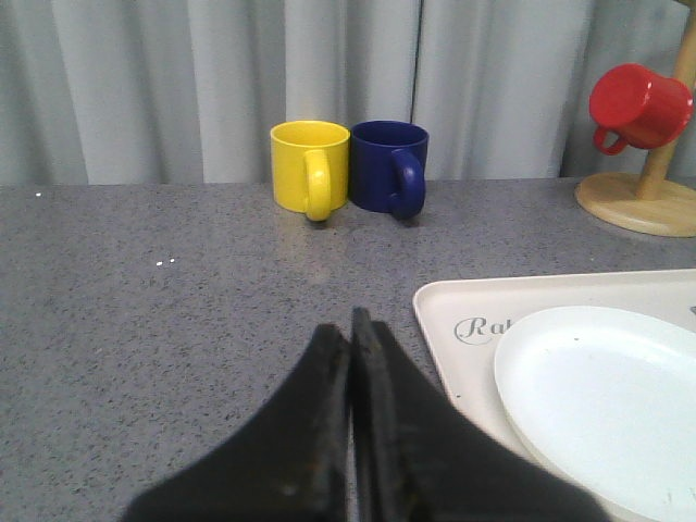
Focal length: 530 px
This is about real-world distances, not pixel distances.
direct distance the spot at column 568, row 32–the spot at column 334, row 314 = 0.43 m
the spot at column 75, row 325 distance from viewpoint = 0.42 m
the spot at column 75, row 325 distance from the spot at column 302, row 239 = 0.22 m
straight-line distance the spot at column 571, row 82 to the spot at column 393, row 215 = 0.27 m
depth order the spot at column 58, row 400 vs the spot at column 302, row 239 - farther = The spot at column 302, row 239
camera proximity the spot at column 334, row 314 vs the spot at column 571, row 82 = The spot at column 334, row 314
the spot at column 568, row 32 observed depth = 0.61 m
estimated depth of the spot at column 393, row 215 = 0.60 m
